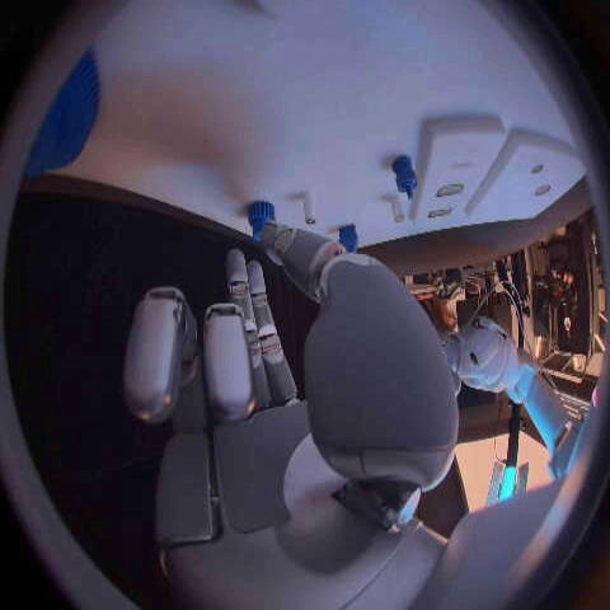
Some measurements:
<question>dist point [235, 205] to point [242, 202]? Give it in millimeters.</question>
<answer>6 mm</answer>
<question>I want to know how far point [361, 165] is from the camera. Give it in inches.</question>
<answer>3.6 in</answer>
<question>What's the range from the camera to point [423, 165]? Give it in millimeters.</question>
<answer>79 mm</answer>
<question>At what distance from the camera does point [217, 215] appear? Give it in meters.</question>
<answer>0.123 m</answer>
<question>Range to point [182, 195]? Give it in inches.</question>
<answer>3.6 in</answer>
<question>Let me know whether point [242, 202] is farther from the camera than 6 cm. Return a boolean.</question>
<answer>True</answer>
